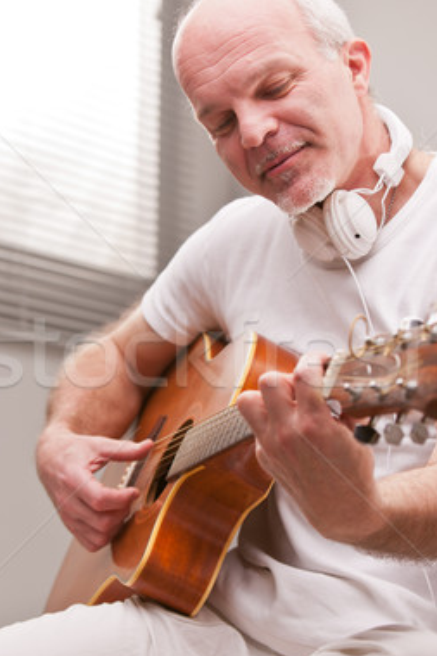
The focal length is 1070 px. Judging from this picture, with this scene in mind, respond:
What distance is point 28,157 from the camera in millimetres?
2275

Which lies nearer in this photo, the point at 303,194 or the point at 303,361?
the point at 303,361

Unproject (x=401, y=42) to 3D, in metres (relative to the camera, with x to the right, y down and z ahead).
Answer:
(0.40, -0.63, 2.37)

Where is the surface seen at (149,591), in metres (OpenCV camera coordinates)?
(-0.08, 0.32, 1.28)

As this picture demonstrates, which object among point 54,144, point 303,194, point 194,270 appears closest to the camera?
point 303,194

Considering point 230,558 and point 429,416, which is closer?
point 429,416

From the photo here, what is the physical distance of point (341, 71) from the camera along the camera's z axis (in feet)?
4.45

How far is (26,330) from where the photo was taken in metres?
2.19

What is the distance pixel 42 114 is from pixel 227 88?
108 cm

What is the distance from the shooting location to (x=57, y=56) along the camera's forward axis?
236cm

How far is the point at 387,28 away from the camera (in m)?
2.40

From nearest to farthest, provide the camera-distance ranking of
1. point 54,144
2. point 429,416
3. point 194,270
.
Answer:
point 429,416
point 194,270
point 54,144

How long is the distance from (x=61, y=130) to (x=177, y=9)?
525mm

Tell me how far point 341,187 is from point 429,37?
114cm

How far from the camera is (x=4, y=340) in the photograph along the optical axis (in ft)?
7.12

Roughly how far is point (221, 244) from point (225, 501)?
0.39 m

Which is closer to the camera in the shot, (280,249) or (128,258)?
(280,249)

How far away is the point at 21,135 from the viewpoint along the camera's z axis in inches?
89.3

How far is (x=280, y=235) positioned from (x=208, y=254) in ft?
0.44

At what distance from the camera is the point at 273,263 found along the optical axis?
4.58ft

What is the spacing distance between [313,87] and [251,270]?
26 centimetres

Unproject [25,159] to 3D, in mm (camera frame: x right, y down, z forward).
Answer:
(-407, -354, 2263)

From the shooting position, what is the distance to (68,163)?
2.35 meters
